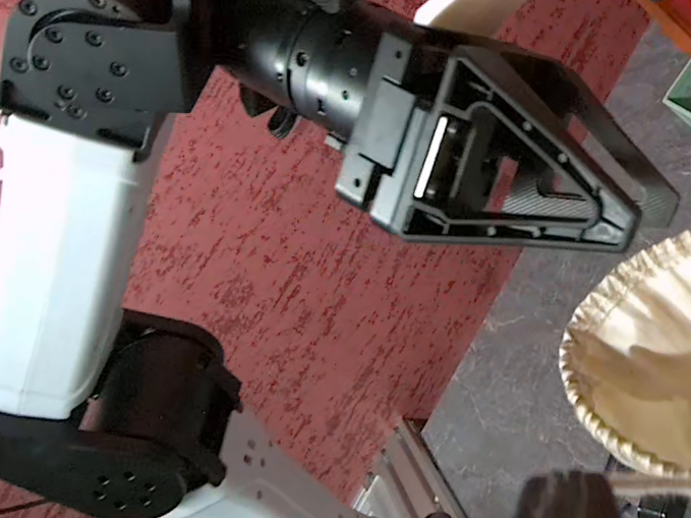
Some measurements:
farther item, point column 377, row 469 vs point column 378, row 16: Point column 377, row 469.
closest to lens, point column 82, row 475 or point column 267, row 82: Point column 267, row 82.
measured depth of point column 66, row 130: 330 mm.
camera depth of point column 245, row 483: 516 mm.
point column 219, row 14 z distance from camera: 310 mm.
